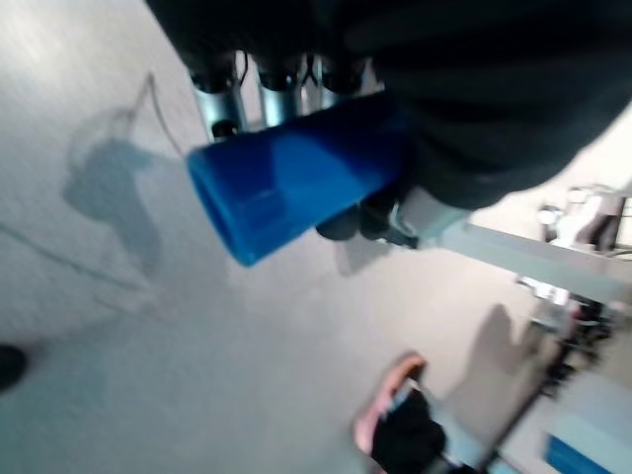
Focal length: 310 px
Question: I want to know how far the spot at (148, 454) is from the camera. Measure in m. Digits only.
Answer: 0.483

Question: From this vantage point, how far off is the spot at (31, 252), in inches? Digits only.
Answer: 14.2

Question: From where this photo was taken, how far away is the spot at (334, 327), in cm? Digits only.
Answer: 62.5

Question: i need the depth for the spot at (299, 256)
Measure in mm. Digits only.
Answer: 544

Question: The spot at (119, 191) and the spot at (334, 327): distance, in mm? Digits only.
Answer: 428

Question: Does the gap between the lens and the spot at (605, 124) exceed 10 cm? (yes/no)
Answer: no

